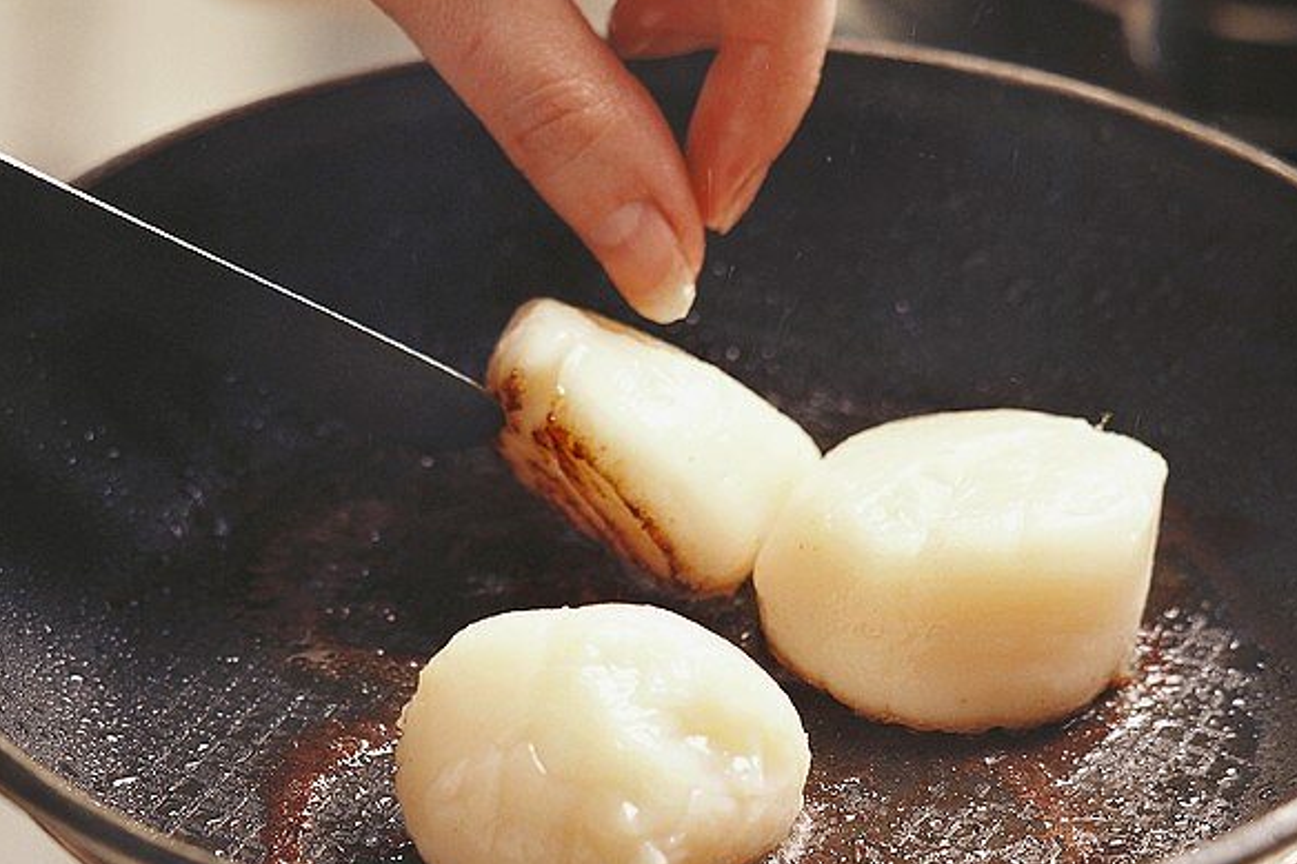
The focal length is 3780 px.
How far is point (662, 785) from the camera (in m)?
0.48
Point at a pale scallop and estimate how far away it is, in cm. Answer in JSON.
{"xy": [596, 762], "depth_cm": 47.7}
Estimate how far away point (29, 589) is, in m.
0.54
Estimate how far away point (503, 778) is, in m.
0.48
